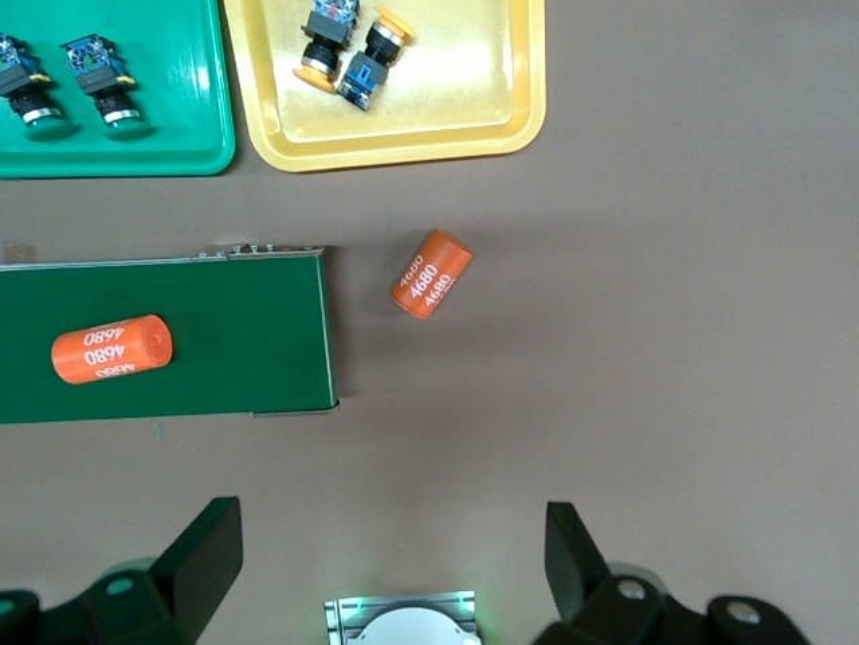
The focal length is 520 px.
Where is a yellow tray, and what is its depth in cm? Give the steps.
Position in the image: (457, 108)
Edges: (242, 86), (545, 86)
Size in the image = 545 - 242 = 303 px
True size ≈ 26.7 cm
Distance = focal length * true size / size in the image = 520 * 26.7 / 303 = 45.8 cm
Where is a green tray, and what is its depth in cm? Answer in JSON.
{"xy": [161, 148], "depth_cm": 48.3}
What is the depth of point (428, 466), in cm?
60.8
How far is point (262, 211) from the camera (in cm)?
50.7
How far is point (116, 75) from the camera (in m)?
0.439
